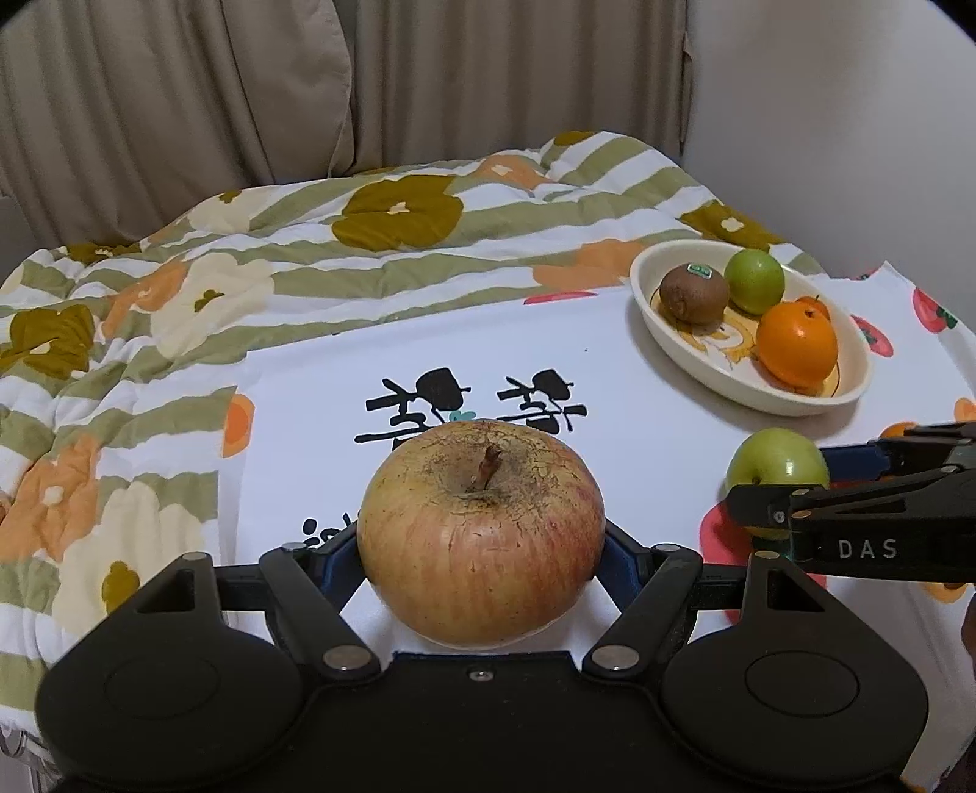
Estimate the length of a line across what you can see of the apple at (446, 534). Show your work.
Physical size ≈ 6.5 cm
Edge pixels: (357, 534), (604, 534)
Size in pixels = 604 − 357 = 247 px
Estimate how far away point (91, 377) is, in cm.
56.3
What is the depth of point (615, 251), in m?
0.71
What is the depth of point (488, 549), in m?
0.10
